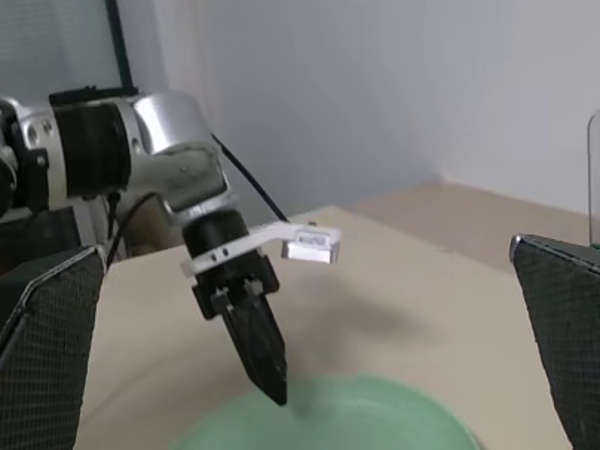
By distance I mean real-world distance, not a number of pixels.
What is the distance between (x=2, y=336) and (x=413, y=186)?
0.976 meters

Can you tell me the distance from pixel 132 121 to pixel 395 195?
0.602m

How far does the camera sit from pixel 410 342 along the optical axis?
1.650 ft

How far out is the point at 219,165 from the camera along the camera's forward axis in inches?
16.33

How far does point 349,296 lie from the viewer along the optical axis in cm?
59.9

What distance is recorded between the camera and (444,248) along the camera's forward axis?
698 millimetres

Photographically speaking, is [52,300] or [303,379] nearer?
[52,300]

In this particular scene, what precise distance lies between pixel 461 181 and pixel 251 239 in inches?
22.78

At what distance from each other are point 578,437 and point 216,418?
346 mm

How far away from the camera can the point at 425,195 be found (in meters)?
0.901

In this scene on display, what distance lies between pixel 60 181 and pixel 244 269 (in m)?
0.137

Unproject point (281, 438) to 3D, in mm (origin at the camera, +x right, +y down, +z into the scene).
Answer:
(-13, 146, 399)

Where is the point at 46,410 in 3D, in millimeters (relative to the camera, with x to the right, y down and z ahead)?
(-33, 24, 73)

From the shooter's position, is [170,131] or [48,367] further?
[170,131]

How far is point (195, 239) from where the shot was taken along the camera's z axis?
42.0 centimetres

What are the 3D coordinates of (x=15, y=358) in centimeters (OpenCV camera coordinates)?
(-3.3, 1.6, 6.6)

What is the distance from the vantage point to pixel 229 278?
40.9 centimetres

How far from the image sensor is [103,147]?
35.6 cm

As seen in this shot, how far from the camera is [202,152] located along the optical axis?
0.395 m

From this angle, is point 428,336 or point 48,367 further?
point 428,336

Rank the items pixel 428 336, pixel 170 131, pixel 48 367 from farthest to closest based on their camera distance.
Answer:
1. pixel 428 336
2. pixel 170 131
3. pixel 48 367

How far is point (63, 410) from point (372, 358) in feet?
1.400

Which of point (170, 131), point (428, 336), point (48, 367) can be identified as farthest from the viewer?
point (428, 336)
